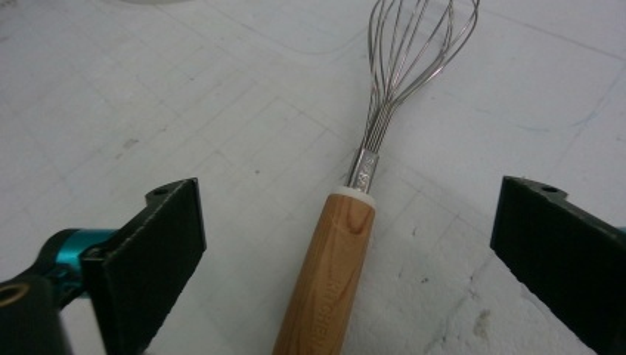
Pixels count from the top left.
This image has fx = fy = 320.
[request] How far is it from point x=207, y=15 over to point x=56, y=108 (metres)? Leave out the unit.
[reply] 0.122
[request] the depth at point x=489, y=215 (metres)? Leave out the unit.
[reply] 0.139
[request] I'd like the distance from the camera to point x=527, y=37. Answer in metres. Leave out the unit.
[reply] 0.184
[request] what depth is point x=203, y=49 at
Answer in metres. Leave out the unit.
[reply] 0.221
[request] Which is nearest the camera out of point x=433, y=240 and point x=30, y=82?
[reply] point x=433, y=240
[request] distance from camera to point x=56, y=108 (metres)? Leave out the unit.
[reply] 0.213
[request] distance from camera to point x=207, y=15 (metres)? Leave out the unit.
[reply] 0.240
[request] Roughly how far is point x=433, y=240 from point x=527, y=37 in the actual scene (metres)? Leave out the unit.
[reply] 0.138
